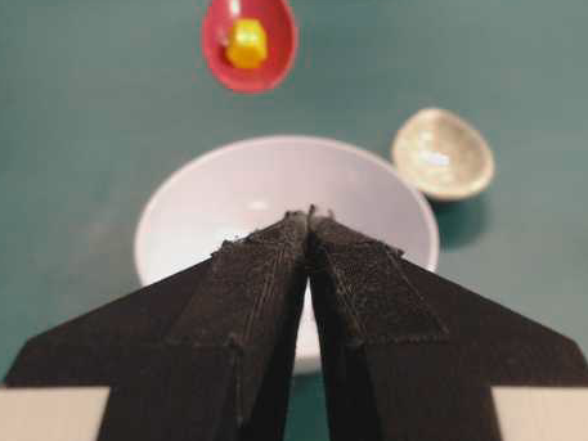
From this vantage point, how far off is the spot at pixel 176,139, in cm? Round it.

29 centimeters

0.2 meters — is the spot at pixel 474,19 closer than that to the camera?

No

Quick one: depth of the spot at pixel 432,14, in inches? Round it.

14 inches

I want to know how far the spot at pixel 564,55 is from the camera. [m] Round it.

0.32 meters

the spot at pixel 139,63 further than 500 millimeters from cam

No

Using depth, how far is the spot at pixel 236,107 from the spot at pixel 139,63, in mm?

47 millimeters

